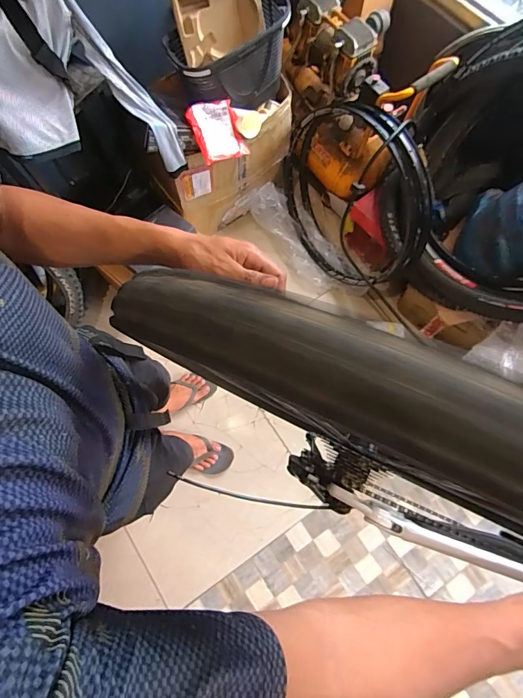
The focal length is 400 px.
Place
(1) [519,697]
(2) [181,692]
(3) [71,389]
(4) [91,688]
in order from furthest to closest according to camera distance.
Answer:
(1) [519,697] > (3) [71,389] > (2) [181,692] > (4) [91,688]

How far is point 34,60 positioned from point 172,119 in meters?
0.35

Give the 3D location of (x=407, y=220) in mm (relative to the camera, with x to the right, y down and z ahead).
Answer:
(448, -405, 1240)

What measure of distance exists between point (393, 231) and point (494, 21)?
652 millimetres

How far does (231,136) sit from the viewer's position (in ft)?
3.57

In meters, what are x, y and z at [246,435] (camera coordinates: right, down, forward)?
(-0.060, 0.300, 1.420)

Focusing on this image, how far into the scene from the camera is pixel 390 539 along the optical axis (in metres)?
1.33

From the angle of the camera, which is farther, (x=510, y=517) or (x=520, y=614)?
(x=510, y=517)

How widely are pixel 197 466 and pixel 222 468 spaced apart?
8.4 centimetres

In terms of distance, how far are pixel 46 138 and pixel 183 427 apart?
3.133ft

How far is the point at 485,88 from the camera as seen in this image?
1098 millimetres

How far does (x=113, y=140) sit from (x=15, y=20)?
1.962ft

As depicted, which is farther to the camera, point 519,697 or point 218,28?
point 519,697

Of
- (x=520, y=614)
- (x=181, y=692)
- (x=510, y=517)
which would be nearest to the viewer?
(x=181, y=692)

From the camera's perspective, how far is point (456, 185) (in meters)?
1.32

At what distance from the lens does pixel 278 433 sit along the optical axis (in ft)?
4.66

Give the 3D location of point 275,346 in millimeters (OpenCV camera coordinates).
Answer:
(6, -2, 221)

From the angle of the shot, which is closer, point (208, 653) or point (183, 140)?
point (208, 653)

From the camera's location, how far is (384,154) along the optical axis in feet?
4.25

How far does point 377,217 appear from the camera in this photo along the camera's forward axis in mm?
1416

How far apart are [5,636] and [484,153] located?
4.992ft

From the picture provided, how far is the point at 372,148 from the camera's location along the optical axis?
1301 mm

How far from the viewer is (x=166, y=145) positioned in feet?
3.37
